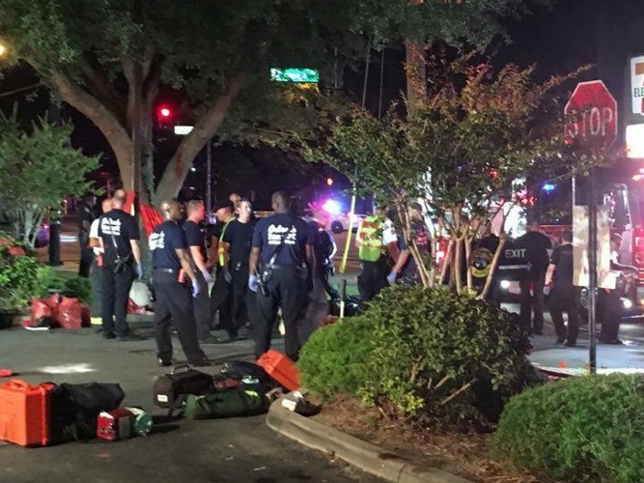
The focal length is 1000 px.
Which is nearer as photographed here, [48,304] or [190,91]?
[48,304]

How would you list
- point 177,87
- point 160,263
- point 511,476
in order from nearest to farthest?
point 511,476
point 160,263
point 177,87

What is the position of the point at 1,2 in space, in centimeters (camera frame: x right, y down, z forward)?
(-434, -325, 1390)

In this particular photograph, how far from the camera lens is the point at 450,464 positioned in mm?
6483

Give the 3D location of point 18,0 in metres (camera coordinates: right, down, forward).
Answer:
(-3.99, -3.18, 13.50)

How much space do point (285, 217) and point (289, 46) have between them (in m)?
6.92

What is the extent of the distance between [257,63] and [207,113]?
65.9 inches

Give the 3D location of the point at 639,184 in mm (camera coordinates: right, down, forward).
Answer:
(5264, -955, 16211)

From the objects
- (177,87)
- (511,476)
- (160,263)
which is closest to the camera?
(511,476)

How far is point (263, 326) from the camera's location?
10.4m

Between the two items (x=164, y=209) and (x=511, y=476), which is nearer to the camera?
(x=511, y=476)

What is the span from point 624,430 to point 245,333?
8288 millimetres

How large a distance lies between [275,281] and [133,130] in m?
7.14

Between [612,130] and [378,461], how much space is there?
12.0 feet

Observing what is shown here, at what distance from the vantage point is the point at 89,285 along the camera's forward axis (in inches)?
621

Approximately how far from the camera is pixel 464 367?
23.4 feet

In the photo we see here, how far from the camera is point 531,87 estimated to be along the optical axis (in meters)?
9.42

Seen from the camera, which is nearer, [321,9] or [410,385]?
[410,385]

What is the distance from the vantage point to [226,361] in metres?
11.0

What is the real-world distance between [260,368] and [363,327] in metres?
1.50

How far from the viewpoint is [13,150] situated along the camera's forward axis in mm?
22282

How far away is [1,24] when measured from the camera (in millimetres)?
15383

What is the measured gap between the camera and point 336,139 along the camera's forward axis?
810cm
